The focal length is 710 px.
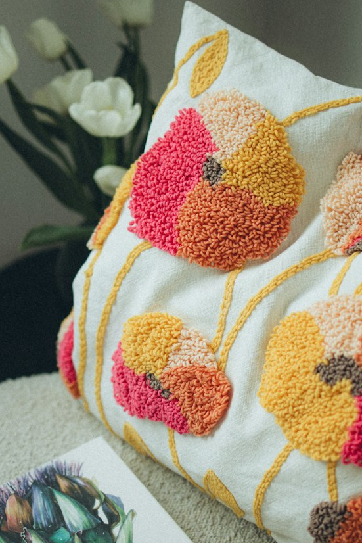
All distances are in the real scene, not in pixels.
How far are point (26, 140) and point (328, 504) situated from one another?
0.69 meters

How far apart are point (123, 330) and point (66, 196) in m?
0.36

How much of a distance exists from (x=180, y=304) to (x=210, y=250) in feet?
0.21

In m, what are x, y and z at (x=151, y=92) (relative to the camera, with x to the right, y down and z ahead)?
(-0.05, -0.30, 1.25)

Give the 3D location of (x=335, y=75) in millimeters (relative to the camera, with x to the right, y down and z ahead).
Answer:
(224, -283, 1067)

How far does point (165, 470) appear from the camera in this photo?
29.2 inches

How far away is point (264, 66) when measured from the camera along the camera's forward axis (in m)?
0.70

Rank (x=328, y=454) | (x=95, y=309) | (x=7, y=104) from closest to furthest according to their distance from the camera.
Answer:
(x=328, y=454), (x=95, y=309), (x=7, y=104)

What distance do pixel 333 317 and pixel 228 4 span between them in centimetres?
76

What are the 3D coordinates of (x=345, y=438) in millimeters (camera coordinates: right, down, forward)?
(131, 133, 562)

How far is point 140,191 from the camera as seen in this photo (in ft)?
2.33

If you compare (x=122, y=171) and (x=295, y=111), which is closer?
(x=295, y=111)

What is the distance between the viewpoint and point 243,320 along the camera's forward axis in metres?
0.65

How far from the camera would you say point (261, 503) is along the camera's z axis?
61 centimetres

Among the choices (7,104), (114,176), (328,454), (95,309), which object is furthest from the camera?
(7,104)

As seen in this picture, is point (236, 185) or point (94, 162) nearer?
point (236, 185)

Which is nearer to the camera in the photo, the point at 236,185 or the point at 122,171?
the point at 236,185

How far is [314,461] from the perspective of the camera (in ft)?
1.91

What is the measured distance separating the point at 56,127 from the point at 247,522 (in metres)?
0.63

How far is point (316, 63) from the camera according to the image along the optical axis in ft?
3.64

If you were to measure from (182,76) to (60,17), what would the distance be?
455mm

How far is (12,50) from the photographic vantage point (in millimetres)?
943

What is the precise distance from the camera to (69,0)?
1.10m
